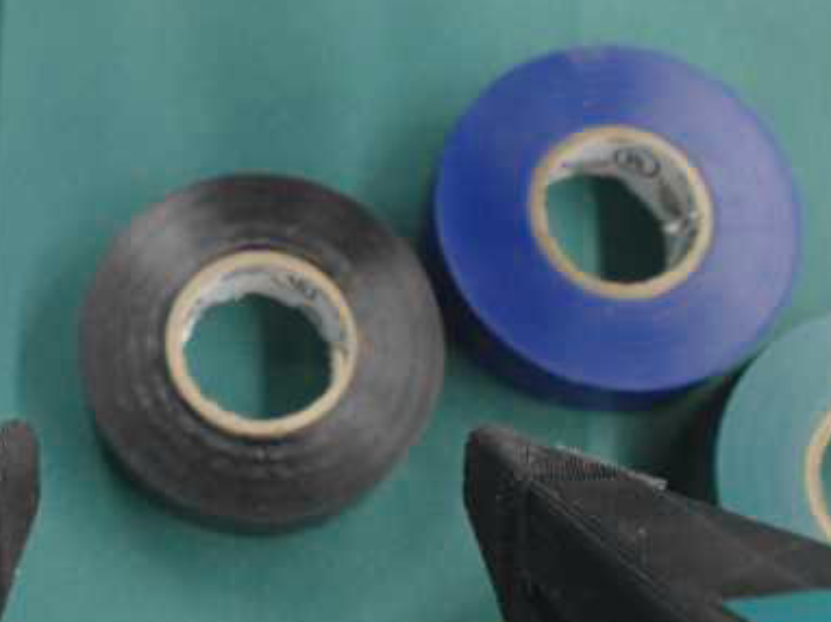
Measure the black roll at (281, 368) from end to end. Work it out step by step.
Real size ≈ 6.8 cm
Opposite edges: (124, 233), (391, 464)
Size in pixels = √((391 − 124)² + (464 − 233)²) = 353 px
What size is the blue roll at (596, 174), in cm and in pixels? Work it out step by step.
Real size ≈ 7.4 cm
Opposite edges: (540, 56), (696, 382)
Size in pixels = √((696 − 540)² + (382 − 56)²) = 361 px
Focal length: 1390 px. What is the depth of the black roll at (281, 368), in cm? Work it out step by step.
Depth = focal length × real size / size in pixels = 1390 × 6.8 / 353 = 26.8 cm
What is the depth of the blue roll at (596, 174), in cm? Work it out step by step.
Depth = focal length × real size / size in pixels = 1390 × 7.4 / 361 = 28.5 cm
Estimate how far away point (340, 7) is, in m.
0.307
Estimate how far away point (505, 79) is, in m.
0.285
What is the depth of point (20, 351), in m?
0.280
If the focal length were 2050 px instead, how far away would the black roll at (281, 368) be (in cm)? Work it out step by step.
Depth = focal length × real size / size in pixels = 2050 × 6.8 / 353 = 39.5 cm
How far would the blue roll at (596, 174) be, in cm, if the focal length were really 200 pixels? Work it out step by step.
Depth = focal length × real size / size in pixels = 200 × 7.4 / 361 = 4.1 cm
